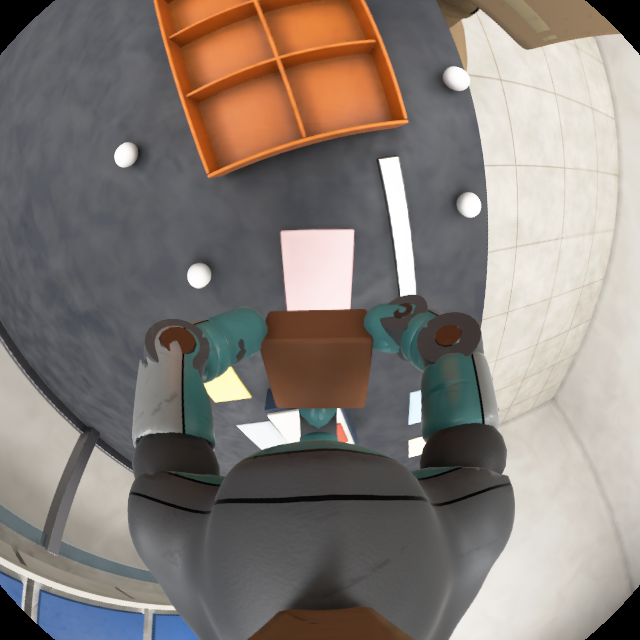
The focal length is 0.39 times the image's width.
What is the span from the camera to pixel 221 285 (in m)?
0.22

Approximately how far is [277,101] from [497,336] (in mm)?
1793

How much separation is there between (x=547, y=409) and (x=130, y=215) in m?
3.64

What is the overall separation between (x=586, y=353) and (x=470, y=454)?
3.01 metres

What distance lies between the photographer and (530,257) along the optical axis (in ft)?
3.52

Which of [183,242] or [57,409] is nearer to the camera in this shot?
[183,242]

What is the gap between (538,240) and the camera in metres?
1.01

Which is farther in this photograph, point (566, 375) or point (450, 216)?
point (566, 375)

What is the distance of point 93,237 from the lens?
176 mm

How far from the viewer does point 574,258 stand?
1052 millimetres

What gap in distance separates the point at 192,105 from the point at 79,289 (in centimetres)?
25.5

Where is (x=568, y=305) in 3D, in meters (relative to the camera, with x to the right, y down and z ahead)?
(1.954, -0.114, 1.275)

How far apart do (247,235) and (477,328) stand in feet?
0.60

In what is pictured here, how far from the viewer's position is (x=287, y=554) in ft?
0.06

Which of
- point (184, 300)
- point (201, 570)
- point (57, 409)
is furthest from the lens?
point (57, 409)

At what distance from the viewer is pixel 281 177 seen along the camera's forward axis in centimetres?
16.8

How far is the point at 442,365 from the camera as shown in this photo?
68 millimetres

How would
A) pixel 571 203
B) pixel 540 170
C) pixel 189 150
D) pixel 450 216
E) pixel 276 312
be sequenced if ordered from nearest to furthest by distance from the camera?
pixel 276 312 < pixel 189 150 < pixel 450 216 < pixel 540 170 < pixel 571 203

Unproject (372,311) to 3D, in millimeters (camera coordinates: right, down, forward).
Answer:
(23, -4, 108)

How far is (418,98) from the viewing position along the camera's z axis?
0.424 ft

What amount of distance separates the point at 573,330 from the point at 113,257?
2801 mm

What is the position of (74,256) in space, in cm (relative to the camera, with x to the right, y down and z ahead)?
(-28.4, -7.3, 18.3)

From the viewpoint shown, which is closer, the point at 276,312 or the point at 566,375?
the point at 276,312
